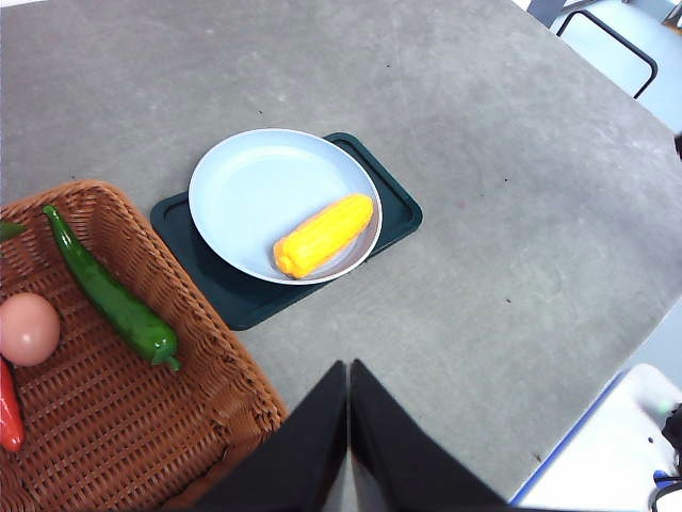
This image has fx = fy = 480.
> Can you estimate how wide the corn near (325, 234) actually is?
about 4.7 cm
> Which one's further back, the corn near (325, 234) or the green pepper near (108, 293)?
the corn
